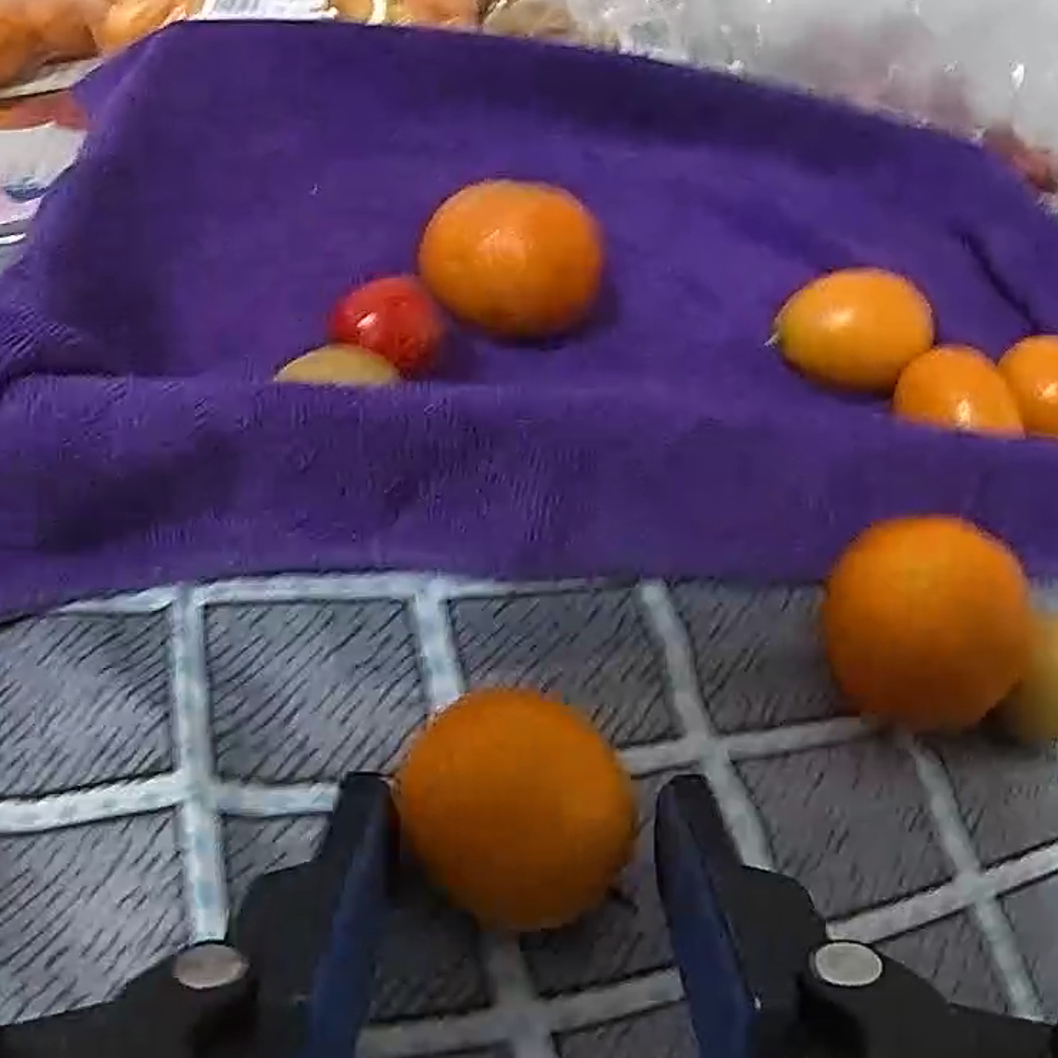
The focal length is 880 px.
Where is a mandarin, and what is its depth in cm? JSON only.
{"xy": [515, 806], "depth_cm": 10.5}
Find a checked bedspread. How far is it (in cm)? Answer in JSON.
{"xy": [82, 713], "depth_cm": 12.4}
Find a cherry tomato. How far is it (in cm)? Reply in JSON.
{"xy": [386, 323], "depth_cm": 16.5}
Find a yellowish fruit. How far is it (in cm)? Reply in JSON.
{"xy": [1050, 677], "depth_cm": 14.7}
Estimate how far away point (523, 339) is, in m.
0.196
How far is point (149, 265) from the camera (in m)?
0.180
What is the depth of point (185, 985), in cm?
7.2
